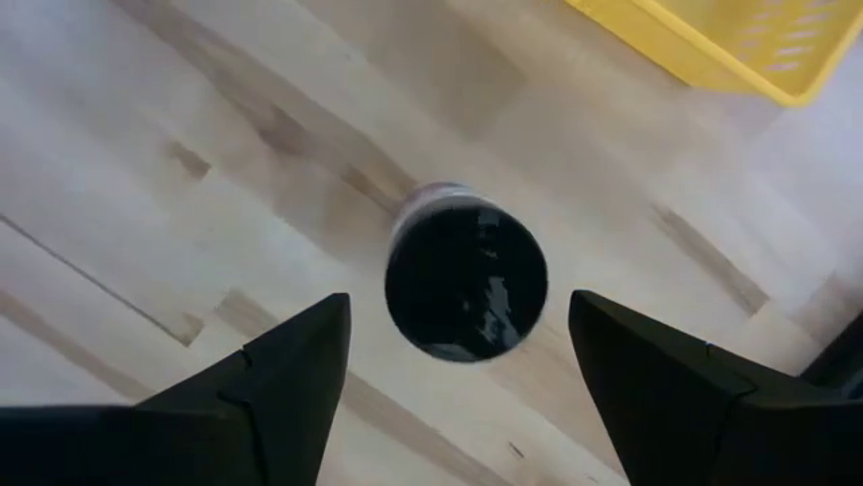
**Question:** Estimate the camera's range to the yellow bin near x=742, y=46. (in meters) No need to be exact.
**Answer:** The range from the camera to the yellow bin near x=742, y=46 is 0.20 m.

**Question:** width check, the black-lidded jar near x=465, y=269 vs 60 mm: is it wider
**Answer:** No.

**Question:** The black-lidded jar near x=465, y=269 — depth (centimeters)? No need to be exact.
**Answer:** In this image, the depth of the black-lidded jar near x=465, y=269 is roughly 11 cm.

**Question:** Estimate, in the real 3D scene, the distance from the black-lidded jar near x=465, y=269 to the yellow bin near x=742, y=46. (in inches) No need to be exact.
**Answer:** Going straight from the black-lidded jar near x=465, y=269 to the yellow bin near x=742, y=46 covers 8 in.

